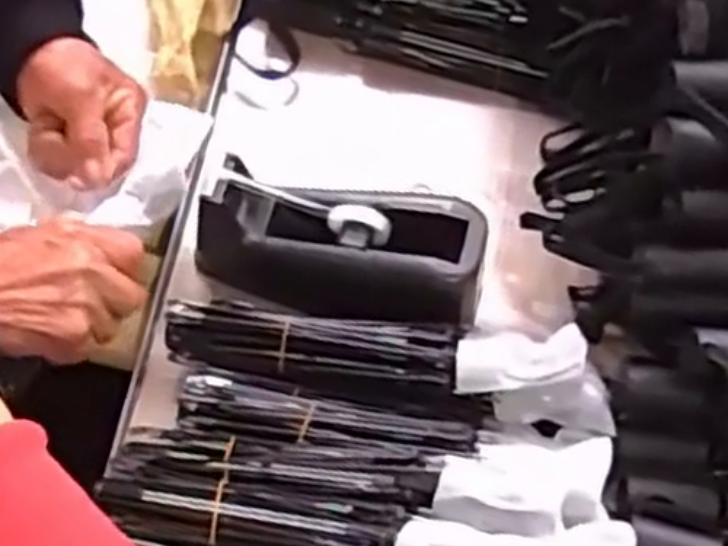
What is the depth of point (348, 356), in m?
0.650
